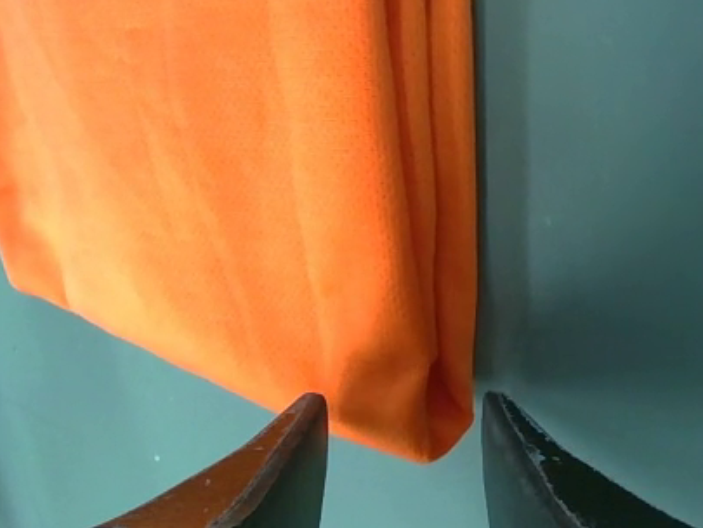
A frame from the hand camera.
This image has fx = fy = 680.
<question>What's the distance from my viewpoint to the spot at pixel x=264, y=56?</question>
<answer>0.139 m</answer>
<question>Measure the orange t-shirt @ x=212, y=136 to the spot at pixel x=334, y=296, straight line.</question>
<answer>0.049 m</answer>
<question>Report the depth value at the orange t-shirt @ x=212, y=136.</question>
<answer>0.161 m</answer>
